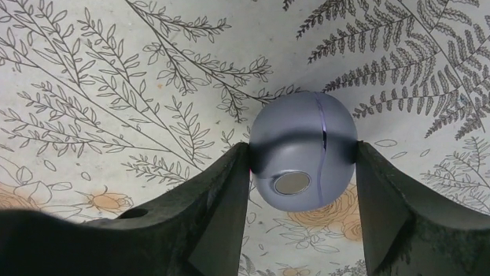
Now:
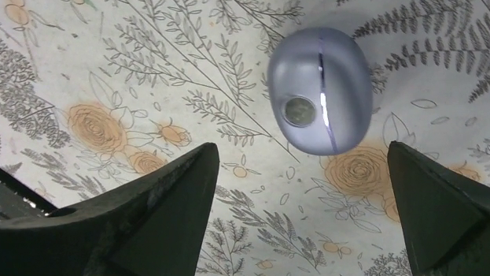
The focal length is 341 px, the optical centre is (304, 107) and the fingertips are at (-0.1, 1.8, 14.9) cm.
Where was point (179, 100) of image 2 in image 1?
[117, 167]
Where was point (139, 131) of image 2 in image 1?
[60, 204]
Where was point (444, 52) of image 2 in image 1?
[408, 99]
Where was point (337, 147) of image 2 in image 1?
[322, 204]
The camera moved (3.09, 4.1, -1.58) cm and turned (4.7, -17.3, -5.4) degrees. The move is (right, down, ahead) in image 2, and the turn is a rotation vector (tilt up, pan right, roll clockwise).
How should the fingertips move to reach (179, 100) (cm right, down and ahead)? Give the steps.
In image 1: (117, 167)
Lens distortion: small
With the camera's turn undone = (117, 167) rotated by (-4.7, 17.3, 5.4) degrees = (228, 177)
Shift in y = 177 - 100 = 77 px
Pixels from centre = 177 - 107 = 70 px
Depth = (focal length × move down - pixels from centre × move ahead) / shift = (341 × 4.1 - 70 × (-1.58)) / 77 = (1398.1 - (-110.6)) / 77 = 1508.7 / 77 = 19.6 cm
Right of the camera = (x - centre x) × depth / focal length = (179 - 304) × 19.6 / 341 = -7.2 cm
Down from the camera = (y - centre y) × depth / focal length = (100 - 107) × 19.6 / 341 = -0.4 cm
Offset = (right, down, depth) - fingertips = (-7.2, -0.4, 19.6) - (-0.1, 1.8, 14.9) = (-7.1, -2.2, 4.7) cm
Is that point where the fingertips would close? no
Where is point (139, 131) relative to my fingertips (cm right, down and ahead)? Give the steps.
In image 1: (60, 204)
Lens distortion: small
With the camera's turn undone = (60, 204) rotated by (-4.7, 17.3, 5.4) degrees = (180, 202)
Shift in y = 202 - 131 = 71 px
Pixels from centre = 202 - 107 = 95 px
Depth = (focal length × move down - pixels from centre × move ahead) / shift = (341 × 4.1 - 95 × (-1.58)) / 71 = (1398.1 - (-150.1)) / 71 = 1548.2 / 71 = 21.8 cm
Right of the camera = (x - centre x) × depth / focal length = (139 - 304) × 21.8 / 341 = -10.5 cm
Down from the camera = (y - centre y) × depth / focal length = (131 - 107) × 21.8 / 341 = 1.5 cm
Offset = (right, down, depth) - fingertips = (-10.5, 1.5, 21.8) - (-0.1, 1.8, 14.9) = (-10.4, -0.3, 6.9) cm
Is that point where the fingertips would close? no
